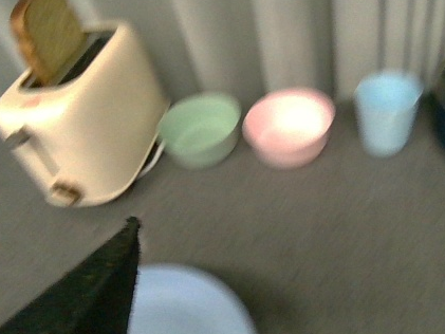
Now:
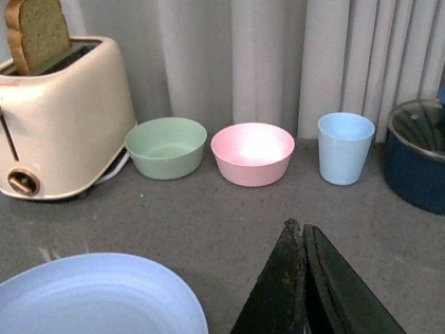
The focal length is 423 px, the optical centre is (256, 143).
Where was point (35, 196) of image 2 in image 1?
[80, 204]
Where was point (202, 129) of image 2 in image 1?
[234, 103]
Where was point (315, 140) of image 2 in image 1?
[356, 99]
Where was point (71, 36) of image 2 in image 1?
[83, 27]
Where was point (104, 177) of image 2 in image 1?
[143, 170]
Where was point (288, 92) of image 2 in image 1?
[321, 50]
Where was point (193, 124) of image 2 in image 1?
[225, 100]
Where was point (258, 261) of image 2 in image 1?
[304, 253]
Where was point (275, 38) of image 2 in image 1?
out of view
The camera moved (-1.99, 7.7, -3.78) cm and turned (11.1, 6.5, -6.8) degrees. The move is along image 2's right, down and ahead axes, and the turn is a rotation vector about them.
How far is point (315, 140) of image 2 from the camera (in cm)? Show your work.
Same point in image 1: (356, 99)
Lens distortion: small
Corrected for the turn = (356, 99) rotated by (-11.1, -6.5, 6.8) degrees = (306, 190)
Parallax in y = 190 - 140 = 50 px
Pixels from centre = 190 - 143 = 47 px
Depth = (focal length * move down - pixels from centre * move ahead) / parallax = (423 * 7.7 - 47 * (-3.78)) / 50 = (3257.1 - (-177.66)) / 50 = 3434.76 / 50 = 68.7 cm
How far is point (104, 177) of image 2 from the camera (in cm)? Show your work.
Same point in image 1: (143, 170)
Lens distortion: small
Corrected for the turn = (143, 170) rotated by (-11.1, -6.5, 6.8) degrees = (78, 239)
Parallax in y = 239 - 177 = 62 px
Pixels from centre = 239 - 143 = 96 px
Depth = (focal length * move down - pixels from centre * move ahead) / parallax = (423 * 7.7 - 96 * (-3.78)) / 62 = (3257.1 - (-362.88)) / 62 = 3619.98 / 62 = 58.4 cm
